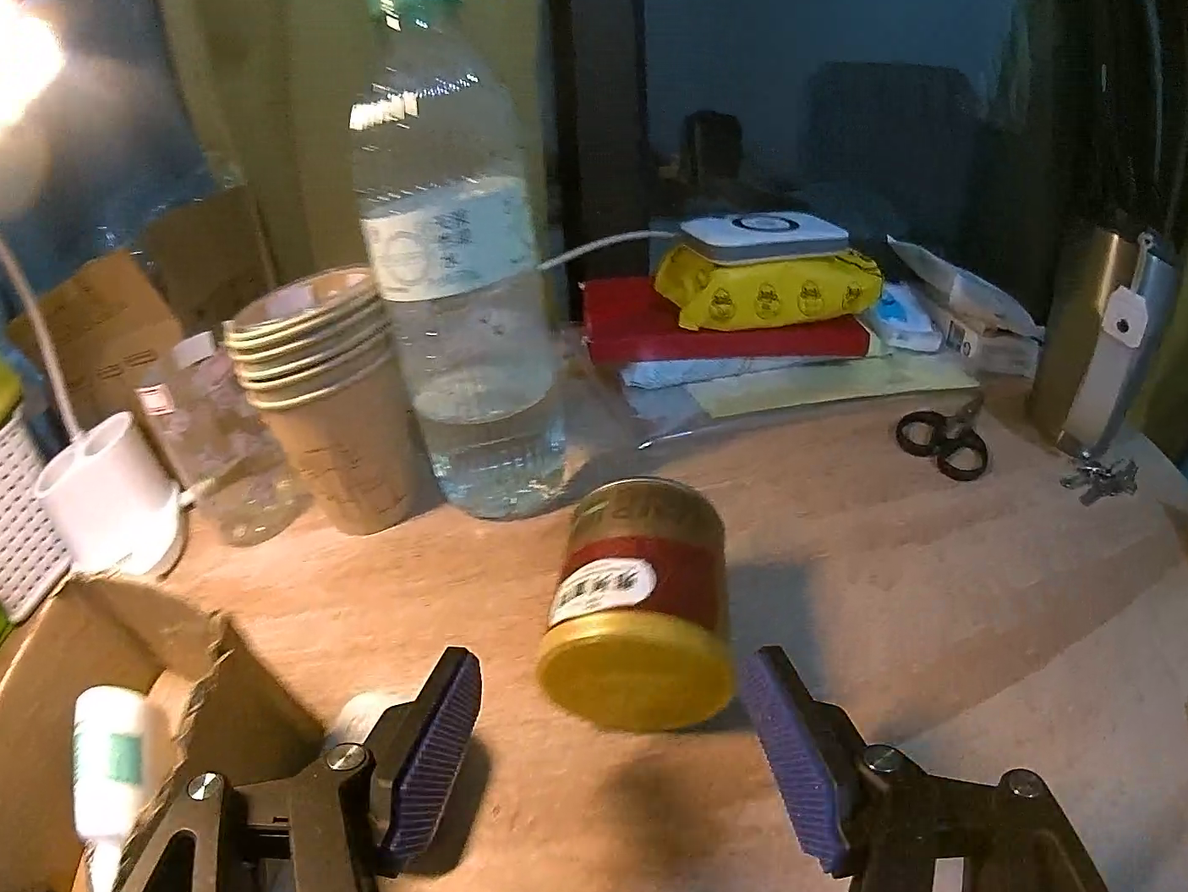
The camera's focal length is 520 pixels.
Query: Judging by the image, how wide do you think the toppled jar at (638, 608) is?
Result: About 1.9 in, judging by the image.
